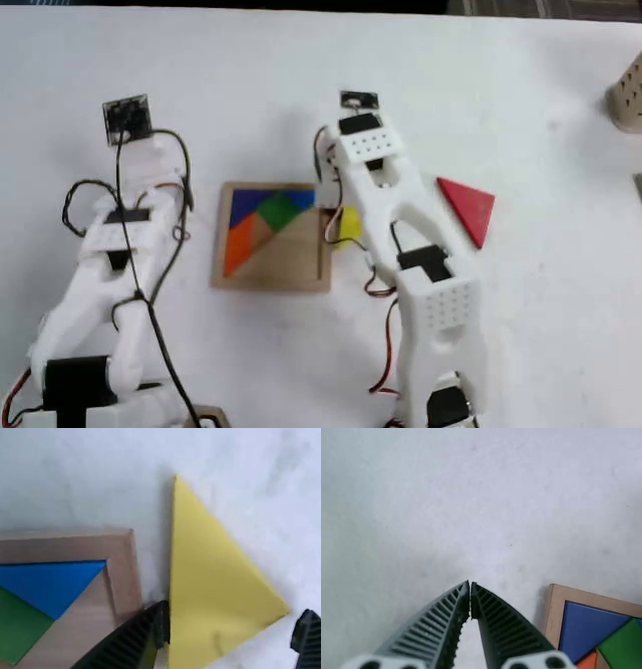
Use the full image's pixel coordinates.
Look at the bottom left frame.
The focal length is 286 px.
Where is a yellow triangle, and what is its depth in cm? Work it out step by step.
Location: (212, 606)
Edge pixels: (170, 582), (270, 584)
Apparent size = √((270 - 170)² + (584 - 582)²) = 100 px
True size ≈ 4.2 cm
Distance from the camera = focal length × true size / apparent size = 286 × 4.2 / 100 = 12.0 cm
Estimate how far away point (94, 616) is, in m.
0.135
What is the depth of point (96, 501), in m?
0.112
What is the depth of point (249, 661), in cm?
14.8
